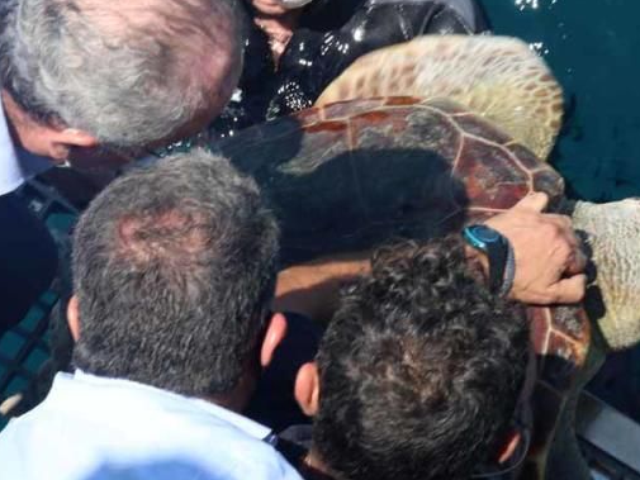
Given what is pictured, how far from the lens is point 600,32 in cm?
374

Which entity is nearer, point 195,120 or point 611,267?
point 195,120

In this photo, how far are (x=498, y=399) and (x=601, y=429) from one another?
128cm

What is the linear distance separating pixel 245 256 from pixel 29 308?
144 cm

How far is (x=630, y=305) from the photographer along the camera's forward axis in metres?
2.69

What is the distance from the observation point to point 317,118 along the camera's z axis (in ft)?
9.34

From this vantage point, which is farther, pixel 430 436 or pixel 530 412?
pixel 530 412

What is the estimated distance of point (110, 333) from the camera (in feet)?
5.15

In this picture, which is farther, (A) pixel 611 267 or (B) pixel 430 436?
(A) pixel 611 267

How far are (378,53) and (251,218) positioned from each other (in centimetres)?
159

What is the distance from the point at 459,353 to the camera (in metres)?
1.51

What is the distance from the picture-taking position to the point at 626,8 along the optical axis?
373cm

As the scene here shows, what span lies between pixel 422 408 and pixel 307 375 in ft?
0.96

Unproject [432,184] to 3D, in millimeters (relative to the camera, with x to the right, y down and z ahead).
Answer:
(283, -140, 2649)

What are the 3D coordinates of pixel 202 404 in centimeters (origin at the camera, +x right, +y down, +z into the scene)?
(-16, 23, 154)

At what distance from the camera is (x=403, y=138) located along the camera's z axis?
2.74 m

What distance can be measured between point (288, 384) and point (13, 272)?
1.07 meters

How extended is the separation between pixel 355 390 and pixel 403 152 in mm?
1283

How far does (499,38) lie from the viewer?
3060 mm

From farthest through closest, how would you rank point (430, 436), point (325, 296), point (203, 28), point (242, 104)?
point (242, 104), point (325, 296), point (203, 28), point (430, 436)

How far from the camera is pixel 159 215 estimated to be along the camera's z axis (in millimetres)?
1594

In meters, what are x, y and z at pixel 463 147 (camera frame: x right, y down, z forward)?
(0.37, -0.24, 2.71)

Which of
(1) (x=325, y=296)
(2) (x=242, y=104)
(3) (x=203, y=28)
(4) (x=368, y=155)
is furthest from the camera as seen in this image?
(2) (x=242, y=104)
